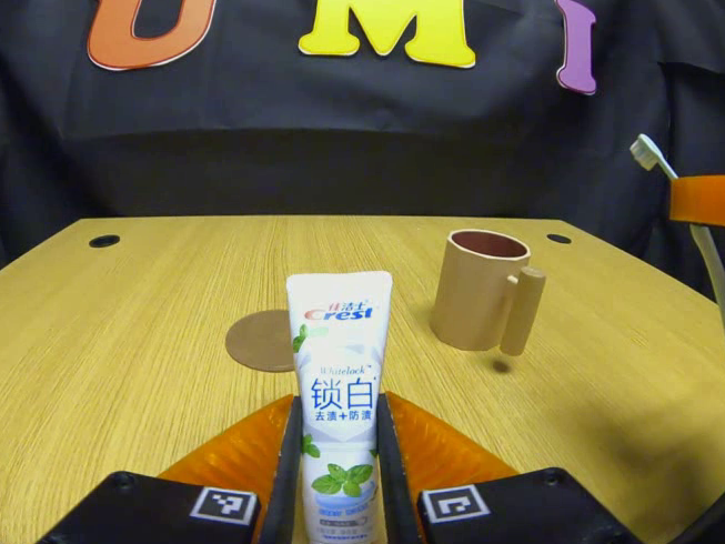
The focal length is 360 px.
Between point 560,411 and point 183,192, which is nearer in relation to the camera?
point 560,411

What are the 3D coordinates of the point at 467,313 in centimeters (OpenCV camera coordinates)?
(8.6, 3.9, 27.8)

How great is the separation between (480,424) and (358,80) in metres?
0.589

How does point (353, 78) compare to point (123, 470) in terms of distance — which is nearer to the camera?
point (123, 470)

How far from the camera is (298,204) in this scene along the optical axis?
23.81 inches

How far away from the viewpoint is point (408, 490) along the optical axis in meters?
0.077

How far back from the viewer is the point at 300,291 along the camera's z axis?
124 millimetres

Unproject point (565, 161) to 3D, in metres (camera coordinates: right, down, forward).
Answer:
(0.466, -0.277, 0.678)

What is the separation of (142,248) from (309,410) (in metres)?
0.446

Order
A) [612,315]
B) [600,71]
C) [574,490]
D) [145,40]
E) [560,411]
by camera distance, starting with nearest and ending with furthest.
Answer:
1. [574,490]
2. [560,411]
3. [612,315]
4. [145,40]
5. [600,71]

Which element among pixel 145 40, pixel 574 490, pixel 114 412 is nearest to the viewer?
pixel 574 490

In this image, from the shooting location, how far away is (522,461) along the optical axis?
0.584 ft

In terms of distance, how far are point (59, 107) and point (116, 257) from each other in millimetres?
376

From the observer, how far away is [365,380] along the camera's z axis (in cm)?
12.3

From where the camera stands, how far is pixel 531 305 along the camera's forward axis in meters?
0.238

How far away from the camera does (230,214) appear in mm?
591

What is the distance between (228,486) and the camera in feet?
0.249

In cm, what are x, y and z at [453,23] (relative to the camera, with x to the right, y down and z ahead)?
(18.6, -53.7, 51.1)

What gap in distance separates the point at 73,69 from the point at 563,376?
2.844 feet

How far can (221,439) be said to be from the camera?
101 mm

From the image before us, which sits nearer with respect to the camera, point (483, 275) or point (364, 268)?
point (483, 275)

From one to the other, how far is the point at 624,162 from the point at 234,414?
3.370ft

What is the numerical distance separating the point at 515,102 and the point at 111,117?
2.519 feet
